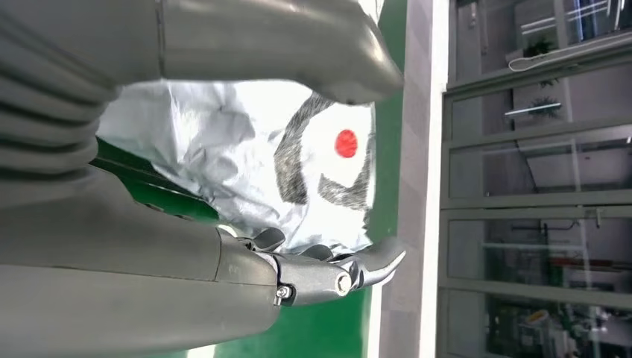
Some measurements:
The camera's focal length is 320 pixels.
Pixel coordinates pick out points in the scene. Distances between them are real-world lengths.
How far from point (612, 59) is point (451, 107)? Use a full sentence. The 3D distance between point (451, 107) and point (612, 59) comes to 1.01 m.
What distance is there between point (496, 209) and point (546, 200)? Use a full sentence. In the real scene, point (496, 209) and point (546, 200) are separated by 0.31 m, point to point.
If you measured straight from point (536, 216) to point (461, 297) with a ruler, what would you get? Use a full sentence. Going straight from point (536, 216) to point (461, 297) covers 0.76 m.
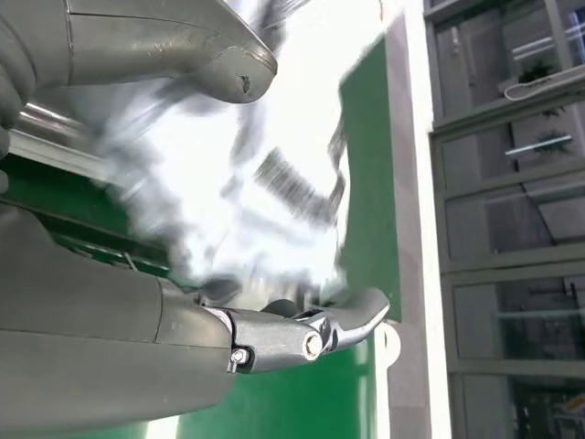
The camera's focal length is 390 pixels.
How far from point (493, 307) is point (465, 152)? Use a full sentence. The 3D distance between point (465, 152) and point (493, 307) comes to 1.03 m.
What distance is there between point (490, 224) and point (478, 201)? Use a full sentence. In the real scene, point (490, 224) and point (478, 201) are separated by 0.17 m, point to point.
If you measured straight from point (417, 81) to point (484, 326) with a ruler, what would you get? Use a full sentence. Going straight from point (417, 81) to point (484, 326) covers 1.73 m.
